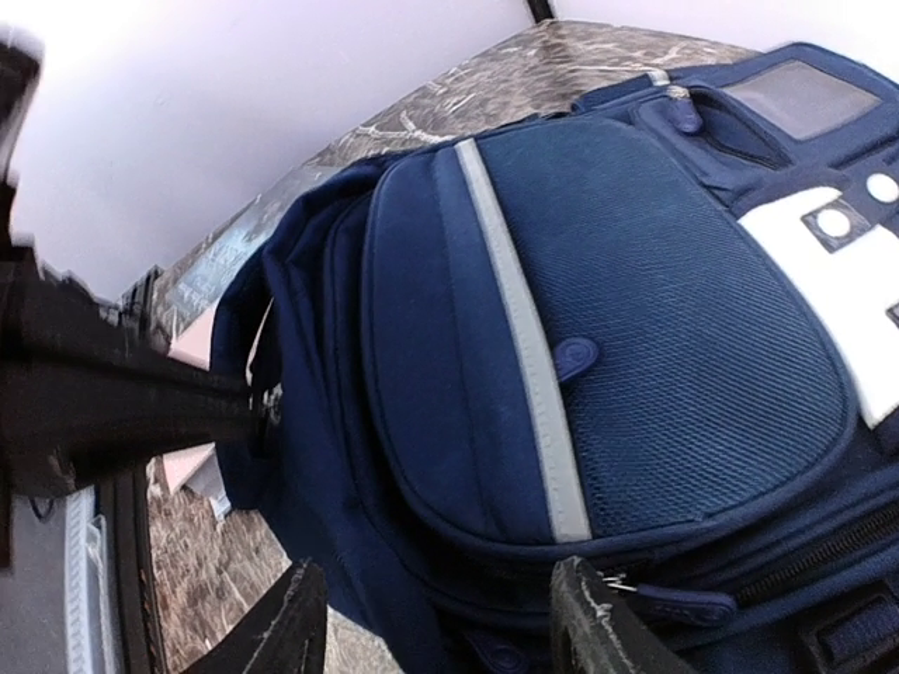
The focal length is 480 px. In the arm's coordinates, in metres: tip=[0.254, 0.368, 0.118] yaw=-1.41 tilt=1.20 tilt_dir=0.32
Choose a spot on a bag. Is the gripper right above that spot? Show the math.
Bag: pixel (594, 333)
Where the gripper would land: (490, 606)
Gap right in the image: about 0.044 m
Gap up in the image: about 0.083 m
Image right, in the arm's axes = (cos(yaw), sin(yaw)) = (cos(-1.41), sin(-1.41)) = (0.160, -0.987)
Image up, in the arm's axes = (-sin(yaw), cos(yaw)) = (0.987, 0.160)
Move = gap right * image right + gap up * image up = 0.044 * (0.160, -0.987) + 0.083 * (0.987, 0.160) = (0.089, -0.030) m
New position = tip + move = (0.254, 0.368) + (0.089, -0.030) = (0.343, 0.338) m
Length of the move = sqrt(0.089^2 + (-0.030)^2) = 0.094 m
Lined up (within 0.02 m)? 0.094 >= 0.02, so no
